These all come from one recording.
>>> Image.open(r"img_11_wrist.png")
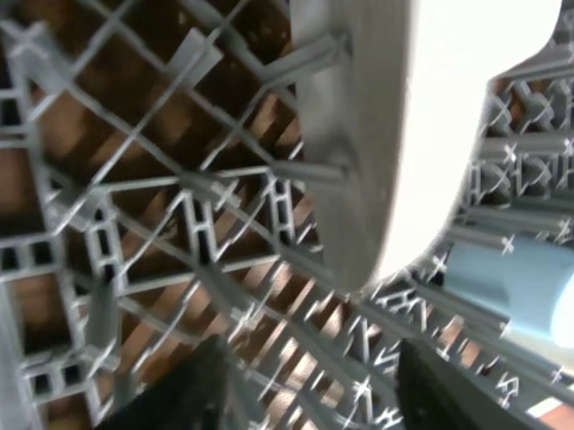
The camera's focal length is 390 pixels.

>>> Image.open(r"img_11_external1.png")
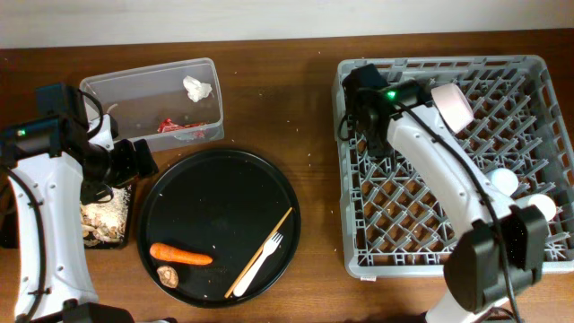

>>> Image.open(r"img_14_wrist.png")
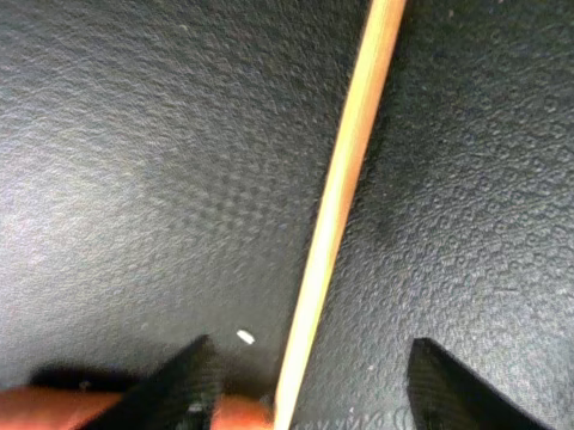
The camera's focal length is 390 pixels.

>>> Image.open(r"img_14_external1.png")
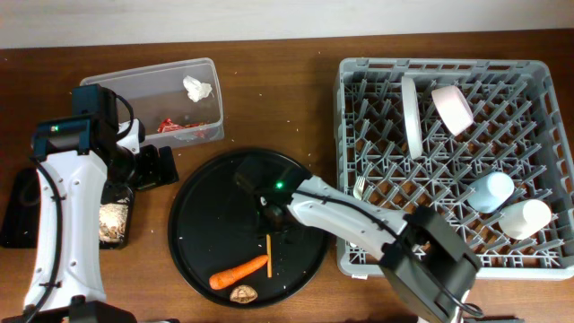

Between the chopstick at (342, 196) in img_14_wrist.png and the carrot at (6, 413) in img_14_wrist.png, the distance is 0.163 m.
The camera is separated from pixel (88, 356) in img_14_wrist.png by 0.164 m.
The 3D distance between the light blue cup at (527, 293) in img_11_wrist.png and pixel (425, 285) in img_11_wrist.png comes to 0.072 m.
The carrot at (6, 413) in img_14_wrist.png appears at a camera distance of 0.163 m.
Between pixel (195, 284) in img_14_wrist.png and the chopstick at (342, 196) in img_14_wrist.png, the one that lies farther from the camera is pixel (195, 284) in img_14_wrist.png.
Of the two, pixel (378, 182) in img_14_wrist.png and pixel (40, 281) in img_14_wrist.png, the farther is pixel (40, 281) in img_14_wrist.png.
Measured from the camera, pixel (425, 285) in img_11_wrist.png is 0.285 m away.
